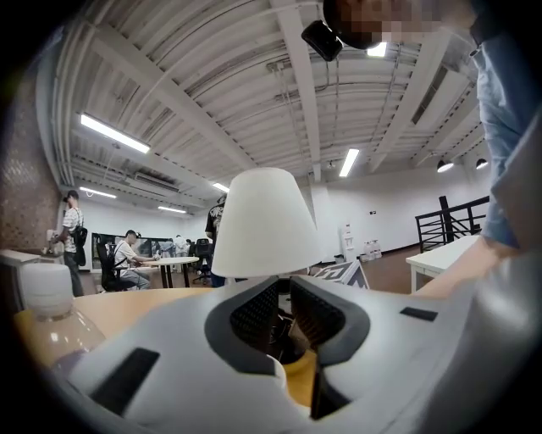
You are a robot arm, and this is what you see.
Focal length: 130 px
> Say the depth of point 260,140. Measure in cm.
225 cm
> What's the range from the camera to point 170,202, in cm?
354 cm
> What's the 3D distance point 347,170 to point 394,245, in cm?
255 cm
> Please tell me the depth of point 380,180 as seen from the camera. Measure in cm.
315 cm
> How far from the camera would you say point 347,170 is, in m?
2.57 m
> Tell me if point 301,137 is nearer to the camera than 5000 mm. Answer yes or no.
yes
